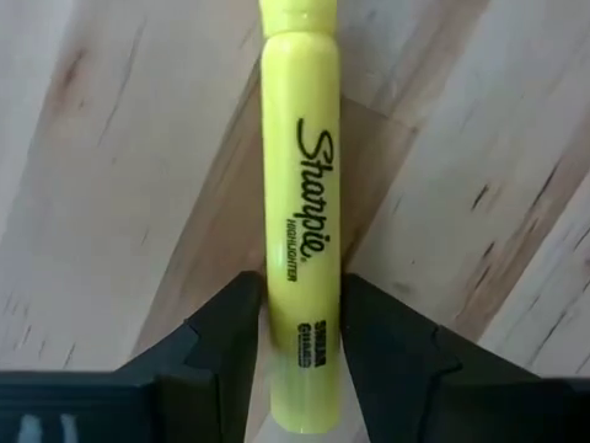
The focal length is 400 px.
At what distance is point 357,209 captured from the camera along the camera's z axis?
0.078 m

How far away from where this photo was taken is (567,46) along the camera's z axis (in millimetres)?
68

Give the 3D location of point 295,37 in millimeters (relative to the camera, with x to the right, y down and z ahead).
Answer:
(0, -31, 67)

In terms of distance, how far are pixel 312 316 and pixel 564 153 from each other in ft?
0.179

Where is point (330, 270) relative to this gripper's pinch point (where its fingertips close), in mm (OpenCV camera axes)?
(3, -11, -32)

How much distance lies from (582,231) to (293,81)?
62 mm

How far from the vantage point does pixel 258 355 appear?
91 millimetres

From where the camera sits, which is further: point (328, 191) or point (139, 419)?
point (328, 191)

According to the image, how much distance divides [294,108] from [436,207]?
1.28 inches

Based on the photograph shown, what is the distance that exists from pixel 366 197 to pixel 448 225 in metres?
0.017

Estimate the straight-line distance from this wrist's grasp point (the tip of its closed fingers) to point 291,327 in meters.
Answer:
0.032

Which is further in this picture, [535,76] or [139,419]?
[535,76]

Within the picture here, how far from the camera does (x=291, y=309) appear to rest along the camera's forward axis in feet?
0.255

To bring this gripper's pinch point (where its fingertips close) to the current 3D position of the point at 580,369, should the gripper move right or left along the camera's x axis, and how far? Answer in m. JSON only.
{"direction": "right", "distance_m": 0.060}

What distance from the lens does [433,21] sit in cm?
6.7

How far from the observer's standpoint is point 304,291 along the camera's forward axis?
0.077 m

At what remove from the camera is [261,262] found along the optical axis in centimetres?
8.7

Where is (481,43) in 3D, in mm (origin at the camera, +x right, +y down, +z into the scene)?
(31, -29, 68)

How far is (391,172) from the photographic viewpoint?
0.075 m

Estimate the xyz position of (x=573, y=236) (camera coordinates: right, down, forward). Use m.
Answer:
(0.053, 0.003, 0.079)

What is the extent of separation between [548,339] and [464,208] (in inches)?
1.40

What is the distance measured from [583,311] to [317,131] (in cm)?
6.6

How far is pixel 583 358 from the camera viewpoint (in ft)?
0.292
